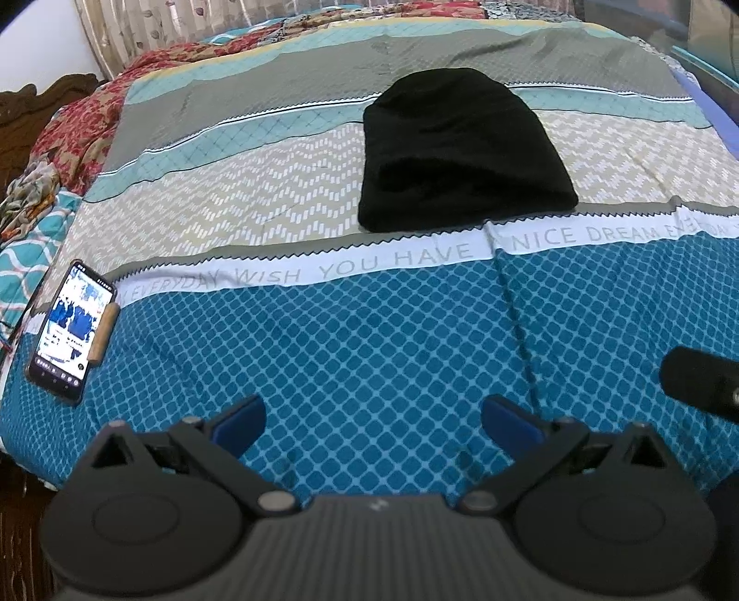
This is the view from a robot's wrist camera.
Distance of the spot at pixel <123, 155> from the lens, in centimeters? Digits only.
52.5
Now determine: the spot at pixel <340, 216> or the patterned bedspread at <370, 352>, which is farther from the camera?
spot at pixel <340, 216>
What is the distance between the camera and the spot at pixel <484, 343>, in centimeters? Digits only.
21.9
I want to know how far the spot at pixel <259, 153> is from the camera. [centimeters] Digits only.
45.4
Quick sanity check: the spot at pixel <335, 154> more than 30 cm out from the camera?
yes
